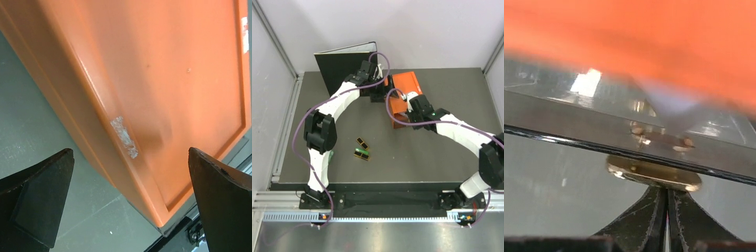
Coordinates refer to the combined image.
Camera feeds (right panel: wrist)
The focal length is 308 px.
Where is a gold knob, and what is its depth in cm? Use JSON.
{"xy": [652, 172], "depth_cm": 12.1}
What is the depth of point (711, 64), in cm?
8.8
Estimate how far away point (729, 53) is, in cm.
8.8
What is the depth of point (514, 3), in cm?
7.8
